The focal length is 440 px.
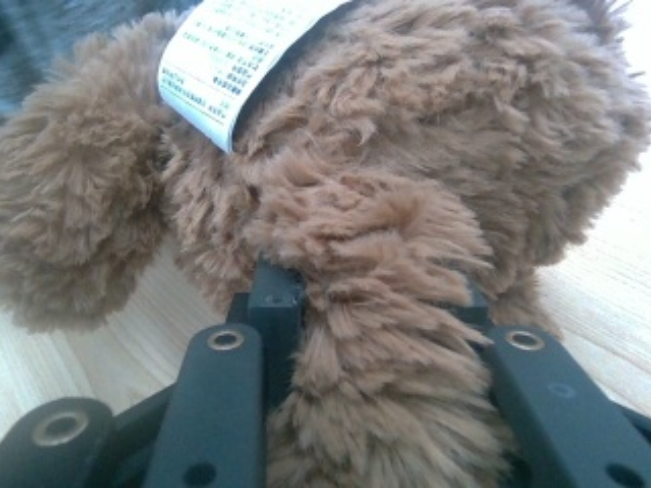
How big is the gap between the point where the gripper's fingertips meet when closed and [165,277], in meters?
0.148

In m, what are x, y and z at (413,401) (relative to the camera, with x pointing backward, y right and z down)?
(-0.069, 0.014, 0.024)

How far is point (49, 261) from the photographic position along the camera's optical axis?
0.371ft

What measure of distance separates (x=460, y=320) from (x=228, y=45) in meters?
0.074

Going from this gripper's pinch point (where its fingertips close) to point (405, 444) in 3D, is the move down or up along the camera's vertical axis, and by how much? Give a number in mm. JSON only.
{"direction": "down", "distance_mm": 23}

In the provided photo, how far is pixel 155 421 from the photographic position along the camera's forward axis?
6.5 cm

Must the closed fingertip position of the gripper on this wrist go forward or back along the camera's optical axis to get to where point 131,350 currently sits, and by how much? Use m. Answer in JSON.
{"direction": "forward", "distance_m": 0.089}

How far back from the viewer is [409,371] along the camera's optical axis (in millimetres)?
70

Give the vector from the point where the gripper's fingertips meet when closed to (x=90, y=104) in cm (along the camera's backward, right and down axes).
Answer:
(-0.9, -7.1, -4.6)

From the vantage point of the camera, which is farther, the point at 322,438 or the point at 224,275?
the point at 224,275

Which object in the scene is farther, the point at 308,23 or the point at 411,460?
the point at 308,23

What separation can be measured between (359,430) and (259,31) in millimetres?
80

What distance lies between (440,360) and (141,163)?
10.0cm

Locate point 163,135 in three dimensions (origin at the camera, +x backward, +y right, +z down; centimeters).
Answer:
(-12.7, -4.7, -3.2)

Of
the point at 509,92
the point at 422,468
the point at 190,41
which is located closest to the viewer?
the point at 422,468

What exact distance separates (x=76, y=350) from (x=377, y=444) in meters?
0.191

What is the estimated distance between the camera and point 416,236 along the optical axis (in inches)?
3.16

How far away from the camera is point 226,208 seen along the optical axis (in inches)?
3.68

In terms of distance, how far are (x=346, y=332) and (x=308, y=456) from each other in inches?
0.79

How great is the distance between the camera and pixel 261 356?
68 millimetres

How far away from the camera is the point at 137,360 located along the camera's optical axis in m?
0.197

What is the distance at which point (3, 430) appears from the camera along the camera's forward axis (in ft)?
0.604

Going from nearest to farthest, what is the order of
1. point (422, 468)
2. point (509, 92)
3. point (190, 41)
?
1. point (422, 468)
2. point (509, 92)
3. point (190, 41)

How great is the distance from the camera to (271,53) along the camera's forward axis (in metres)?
0.088

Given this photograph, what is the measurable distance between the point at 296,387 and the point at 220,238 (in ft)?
0.122

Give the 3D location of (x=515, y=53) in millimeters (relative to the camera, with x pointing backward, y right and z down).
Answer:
(-83, 35, -36)
